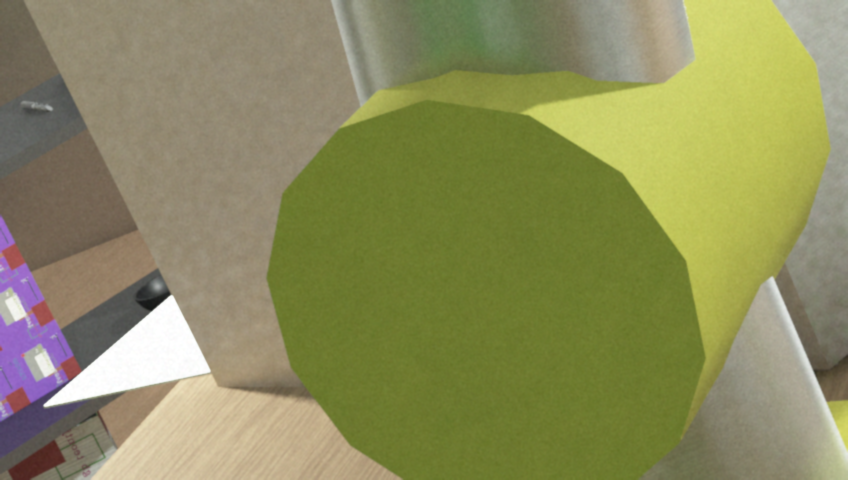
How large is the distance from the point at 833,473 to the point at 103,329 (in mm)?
2133

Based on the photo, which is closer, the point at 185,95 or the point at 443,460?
the point at 443,460

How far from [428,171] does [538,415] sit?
61 millimetres

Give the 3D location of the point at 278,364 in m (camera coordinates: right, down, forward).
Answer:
(-0.057, 0.049, 0.957)

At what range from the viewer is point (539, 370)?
52.9 centimetres

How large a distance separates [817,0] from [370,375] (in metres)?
0.261

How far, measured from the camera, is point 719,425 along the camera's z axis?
0.552 m

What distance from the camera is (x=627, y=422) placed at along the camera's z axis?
52.6cm

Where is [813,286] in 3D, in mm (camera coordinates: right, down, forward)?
(118, 14, 739)

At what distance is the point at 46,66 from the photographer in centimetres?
416.3

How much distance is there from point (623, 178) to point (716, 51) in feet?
0.226

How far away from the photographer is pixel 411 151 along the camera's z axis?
0.517m

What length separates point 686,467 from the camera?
21.74 inches

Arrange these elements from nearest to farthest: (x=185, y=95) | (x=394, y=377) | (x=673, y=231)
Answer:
(x=673, y=231) < (x=394, y=377) < (x=185, y=95)

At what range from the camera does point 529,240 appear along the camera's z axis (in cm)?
51.5

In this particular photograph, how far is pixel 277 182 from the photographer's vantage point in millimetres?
892

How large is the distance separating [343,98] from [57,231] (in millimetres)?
3487

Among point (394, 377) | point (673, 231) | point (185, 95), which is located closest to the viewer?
point (673, 231)

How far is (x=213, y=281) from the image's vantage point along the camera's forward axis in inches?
37.80

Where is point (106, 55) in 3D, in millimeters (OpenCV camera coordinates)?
(-121, -71, 931)

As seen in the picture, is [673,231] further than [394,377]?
No

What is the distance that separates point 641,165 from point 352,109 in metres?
0.337
